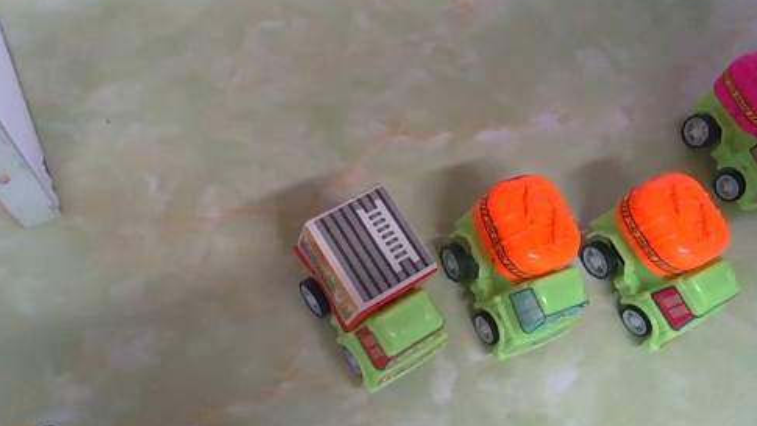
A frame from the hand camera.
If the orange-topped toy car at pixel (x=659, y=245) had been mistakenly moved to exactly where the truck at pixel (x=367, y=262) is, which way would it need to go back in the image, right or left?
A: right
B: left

A

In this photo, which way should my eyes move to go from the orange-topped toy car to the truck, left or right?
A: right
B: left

B

